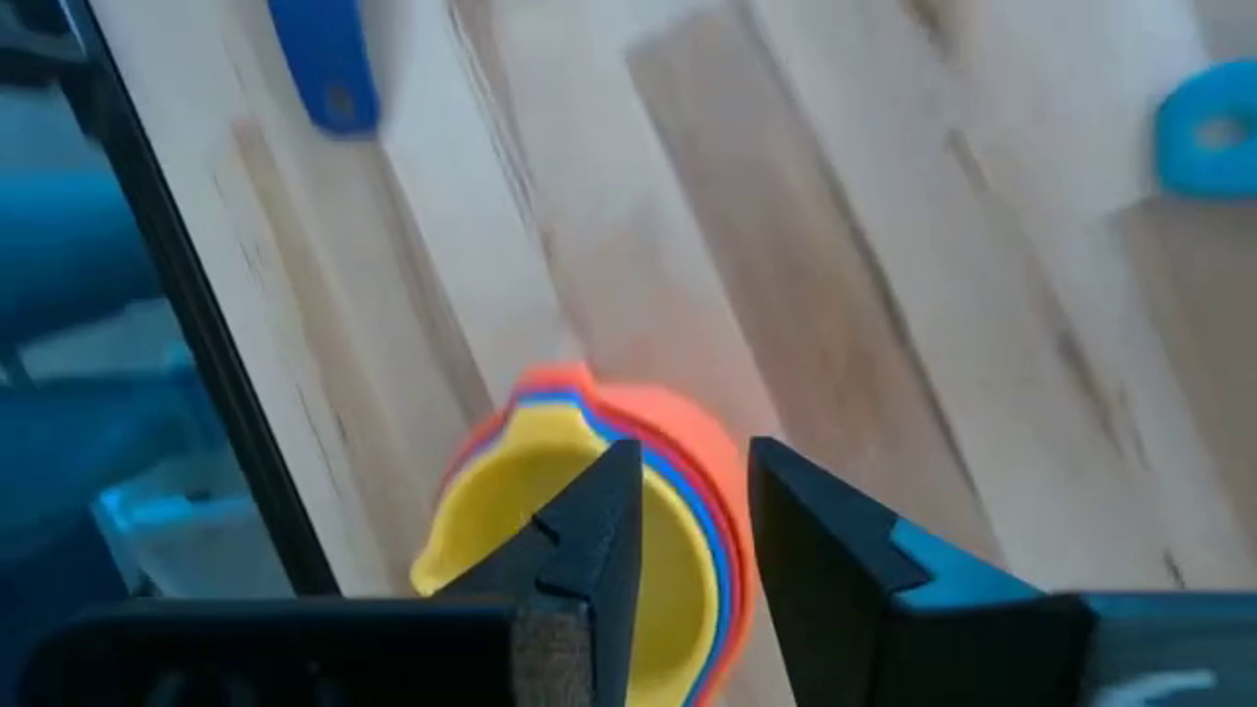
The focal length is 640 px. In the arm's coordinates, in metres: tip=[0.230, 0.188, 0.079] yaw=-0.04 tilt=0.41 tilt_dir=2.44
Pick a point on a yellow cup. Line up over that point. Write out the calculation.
Yellow cup: pixel (546, 444)
Where the gripper would land: (772, 385)
Offset right in the picture ≈ -0.042 m
Offset up in the picture ≈ -0.006 m
Picture right, in the arm's axes = (cos(yaw), sin(yaw)) = (cos(-0.04), sin(-0.04)) = (0.999, -0.040)
Picture up, in the arm's axes = (-sin(yaw), cos(yaw)) = (0.040, 0.999)
Move = offset right × picture right + offset up × picture up = -0.042 × (0.999, -0.040) + (-0.006) × (0.040, 0.999) = (-0.042, -0.004) m
Goal = tip + move = (0.230, 0.188) + (-0.042, -0.004) = (0.188, 0.184) m
Length of the move = √((-0.042)² + (-0.004)²) = 0.042 m
Lined up already (within 0.02 m)? 0.042 ≥ 0.02, so no
